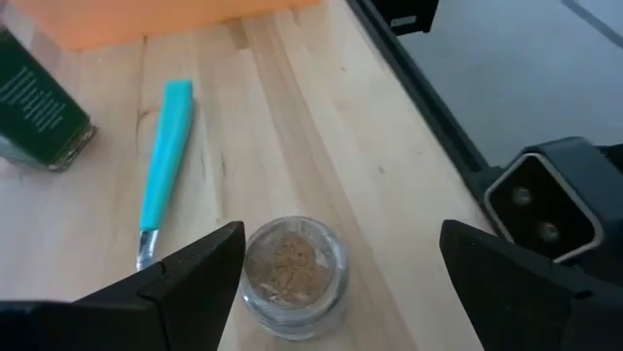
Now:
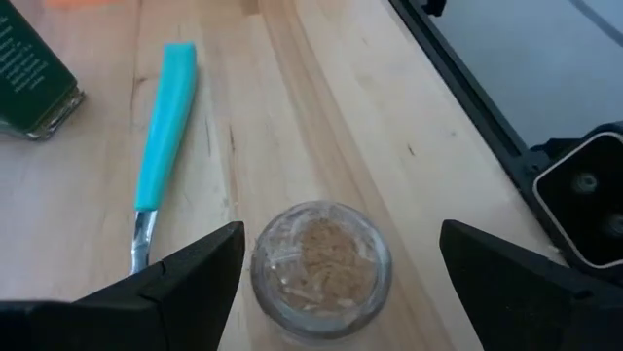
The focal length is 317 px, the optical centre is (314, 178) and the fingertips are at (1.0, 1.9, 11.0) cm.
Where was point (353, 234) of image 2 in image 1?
[315, 245]
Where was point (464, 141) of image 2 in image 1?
[430, 160]
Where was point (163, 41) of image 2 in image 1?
[164, 77]
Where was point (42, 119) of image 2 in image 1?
[60, 153]
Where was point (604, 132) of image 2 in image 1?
[530, 153]
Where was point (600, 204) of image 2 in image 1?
[535, 214]
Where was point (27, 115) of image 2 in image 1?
[48, 150]
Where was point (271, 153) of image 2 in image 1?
[257, 176]
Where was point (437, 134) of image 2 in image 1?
[406, 153]
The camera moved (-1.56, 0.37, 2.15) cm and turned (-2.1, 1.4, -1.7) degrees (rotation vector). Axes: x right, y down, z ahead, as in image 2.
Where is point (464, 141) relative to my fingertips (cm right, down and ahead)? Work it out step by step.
Same point in image 1: (430, 160)
Lens distortion: small
Corrected for the turn = (430, 160) rotated by (2.1, -1.4, 1.7) degrees = (422, 152)
Parallax in x = 422 - 464 = -42 px
Pixels from centre = 422 - 314 = 108 px
Depth = (focal length * move right - pixels from centre * move ahead) / parallax = (317 * (-1.56) - 108 * 2.15) / (-42) = (-494.52 - 232.2) / (-42) = -726.72 / (-42) = 17.3 cm
Right of the camera = (x - centre x) * depth / focal length = (464 - 314) * 17.3 / 317 = 8.2 cm
Down from the camera = (y - centre y) * depth / focal length = (141 - 178) * 17.3 / 317 = -2.0 cm
Offset = (right, down, depth) - fingertips = (8.2, -2.0, 17.3) - (1.0, 1.9, 11.0) = (7.2, -3.9, 6.3) cm
If I closed now, would that point be between the fingertips? no
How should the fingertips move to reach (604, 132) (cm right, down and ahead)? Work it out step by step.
Same point in image 1: (530, 153)
Lens distortion: small
Corrected for the turn = (530, 153) rotated by (2.1, -1.4, 1.7) degrees = (520, 148)
Parallax in x = 520 - 604 = -84 px
Pixels from centre = 520 - 314 = 206 px
Depth = (focal length * move right - pixels from centre * move ahead) / parallax = (317 * (-1.56) - 206 * 2.15) / (-84) = (-494.52 - 442.9) / (-84) = -937.42 / (-84) = 11.2 cm
Right of the camera ~ 10.4 cm
Down from the camera ~ -1.6 cm
Offset = (right, down, depth) - fingertips = (10.4, -1.6, 11.2) - (1.0, 1.9, 11.0) = (9.4, -3.5, 0.2) cm
If I closed now, would that point be between the fingertips? no
